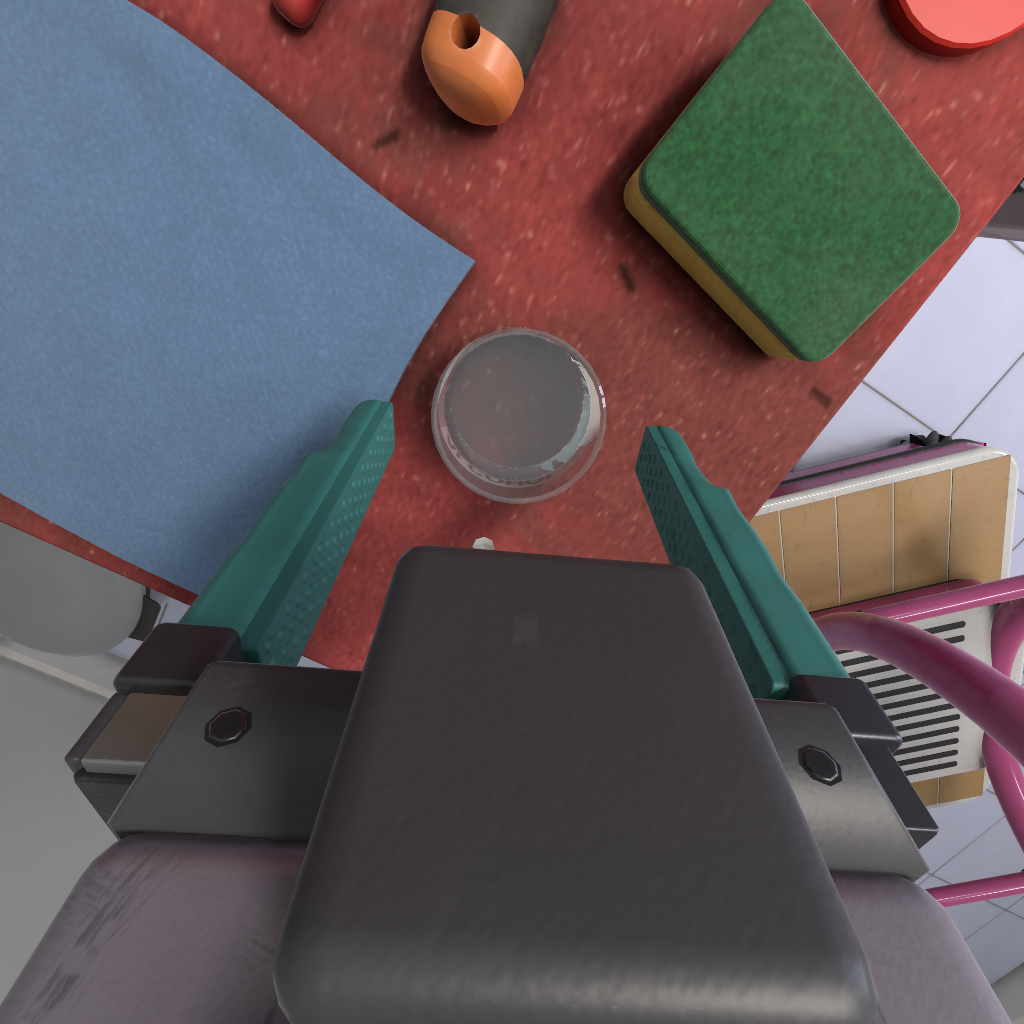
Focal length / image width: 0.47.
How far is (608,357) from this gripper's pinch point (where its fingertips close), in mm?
73

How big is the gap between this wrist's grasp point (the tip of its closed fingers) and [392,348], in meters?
0.08

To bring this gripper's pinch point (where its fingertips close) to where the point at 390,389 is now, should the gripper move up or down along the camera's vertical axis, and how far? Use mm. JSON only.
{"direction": "up", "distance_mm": 27}

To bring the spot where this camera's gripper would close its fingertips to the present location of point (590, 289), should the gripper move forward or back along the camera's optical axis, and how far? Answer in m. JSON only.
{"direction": "forward", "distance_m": 0.038}

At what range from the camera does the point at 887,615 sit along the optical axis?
663 mm

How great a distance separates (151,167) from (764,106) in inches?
8.39

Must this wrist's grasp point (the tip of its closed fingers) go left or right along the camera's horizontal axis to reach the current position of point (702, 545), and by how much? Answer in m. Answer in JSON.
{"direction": "right", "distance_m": 0.040}

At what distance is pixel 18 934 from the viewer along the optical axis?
2.408ft

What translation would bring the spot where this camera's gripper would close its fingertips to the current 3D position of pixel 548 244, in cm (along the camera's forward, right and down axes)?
(3.2, 1.2, -8.0)

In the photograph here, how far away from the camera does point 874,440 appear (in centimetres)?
99.0

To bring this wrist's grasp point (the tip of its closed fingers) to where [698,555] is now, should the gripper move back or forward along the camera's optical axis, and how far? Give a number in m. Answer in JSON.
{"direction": "back", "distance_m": 0.053}

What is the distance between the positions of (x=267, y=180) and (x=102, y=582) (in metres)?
0.69

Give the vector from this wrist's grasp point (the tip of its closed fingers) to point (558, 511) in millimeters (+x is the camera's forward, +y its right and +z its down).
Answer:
(71, 20, 25)

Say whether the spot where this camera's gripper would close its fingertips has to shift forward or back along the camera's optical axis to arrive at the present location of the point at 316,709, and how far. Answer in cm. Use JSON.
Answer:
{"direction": "back", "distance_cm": 10.8}

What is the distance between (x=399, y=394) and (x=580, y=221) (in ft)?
0.33

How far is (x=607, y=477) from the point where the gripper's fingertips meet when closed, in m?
0.08

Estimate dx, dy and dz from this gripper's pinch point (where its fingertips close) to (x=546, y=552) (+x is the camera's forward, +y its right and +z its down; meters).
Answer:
(0.078, 0.015, 0.044)

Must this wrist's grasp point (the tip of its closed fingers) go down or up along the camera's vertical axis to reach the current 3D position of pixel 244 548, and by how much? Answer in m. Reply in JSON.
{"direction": "down", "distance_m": 0.032}

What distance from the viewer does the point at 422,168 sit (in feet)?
0.62

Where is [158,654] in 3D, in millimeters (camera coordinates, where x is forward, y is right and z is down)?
(71, -50, 20)
